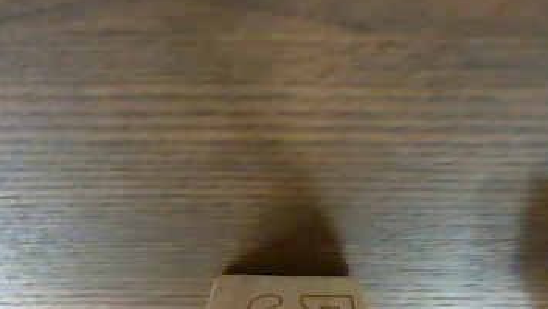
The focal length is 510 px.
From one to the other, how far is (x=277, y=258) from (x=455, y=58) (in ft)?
0.170

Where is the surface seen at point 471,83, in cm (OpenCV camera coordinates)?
(3.6, -1.3, 9.4)

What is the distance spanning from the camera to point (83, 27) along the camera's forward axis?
0.091 metres

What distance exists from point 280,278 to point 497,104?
0.177ft

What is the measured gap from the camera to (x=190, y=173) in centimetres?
9.9

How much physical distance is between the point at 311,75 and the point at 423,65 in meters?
0.020

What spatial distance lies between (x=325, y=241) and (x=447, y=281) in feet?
0.093

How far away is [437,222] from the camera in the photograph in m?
0.102

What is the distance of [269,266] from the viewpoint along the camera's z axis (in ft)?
0.343

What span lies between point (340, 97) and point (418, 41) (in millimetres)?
17

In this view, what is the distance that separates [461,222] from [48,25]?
0.087m

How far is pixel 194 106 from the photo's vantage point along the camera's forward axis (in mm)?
95

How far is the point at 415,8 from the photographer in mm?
91

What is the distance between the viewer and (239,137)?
9.7cm

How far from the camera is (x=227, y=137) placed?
0.097 metres

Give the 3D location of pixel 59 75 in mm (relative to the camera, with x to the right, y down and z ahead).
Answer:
(-39, -14, 93)

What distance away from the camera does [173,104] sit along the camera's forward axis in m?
0.095

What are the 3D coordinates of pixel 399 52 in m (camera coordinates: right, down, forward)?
(0.023, -0.018, 0.093)
